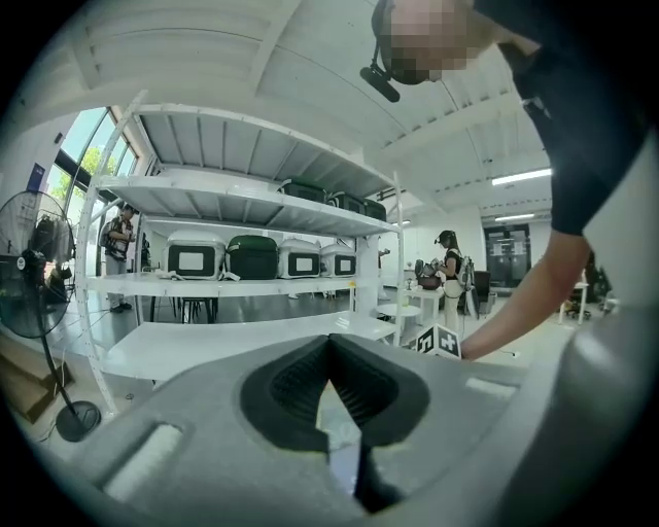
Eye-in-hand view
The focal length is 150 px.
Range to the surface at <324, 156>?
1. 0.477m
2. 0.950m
2. 0.950m
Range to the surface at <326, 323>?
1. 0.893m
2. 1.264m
2. 1.264m
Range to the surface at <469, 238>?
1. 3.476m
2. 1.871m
1. 3.476m
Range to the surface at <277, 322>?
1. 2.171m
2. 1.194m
2. 1.194m
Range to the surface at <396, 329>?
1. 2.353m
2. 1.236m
2. 1.236m
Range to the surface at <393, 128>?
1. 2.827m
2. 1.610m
2. 1.610m
